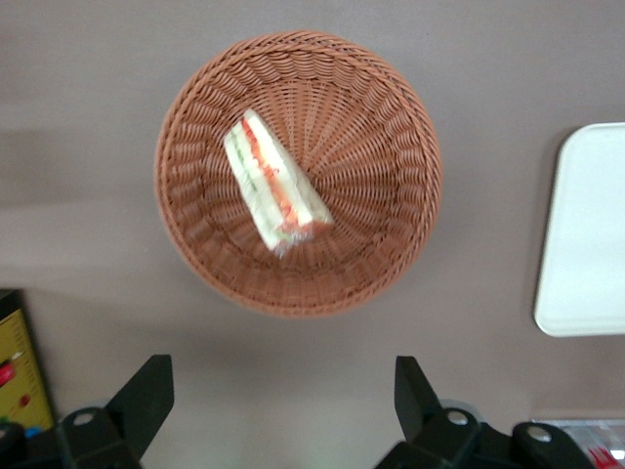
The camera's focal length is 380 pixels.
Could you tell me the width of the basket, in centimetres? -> 28.8 cm
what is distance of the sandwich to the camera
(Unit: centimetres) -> 34.0 cm
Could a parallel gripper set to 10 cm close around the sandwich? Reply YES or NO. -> YES
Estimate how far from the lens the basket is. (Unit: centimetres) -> 42.7 cm
